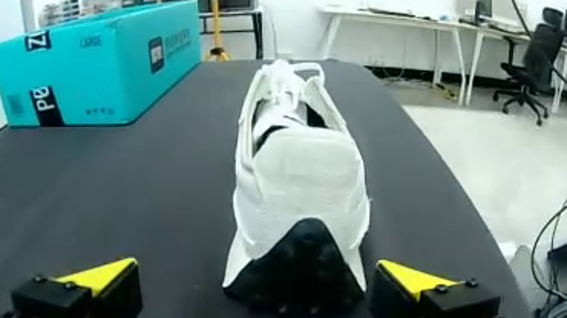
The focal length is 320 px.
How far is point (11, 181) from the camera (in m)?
0.32
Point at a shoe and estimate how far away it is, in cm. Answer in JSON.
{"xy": [294, 178], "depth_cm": 14.4}
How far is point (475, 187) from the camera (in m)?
1.52
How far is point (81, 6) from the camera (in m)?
2.98
